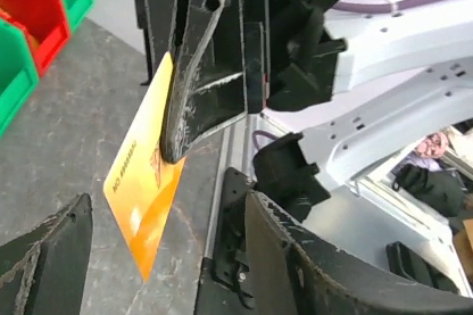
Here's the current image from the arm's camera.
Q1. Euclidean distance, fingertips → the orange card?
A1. 2.7cm

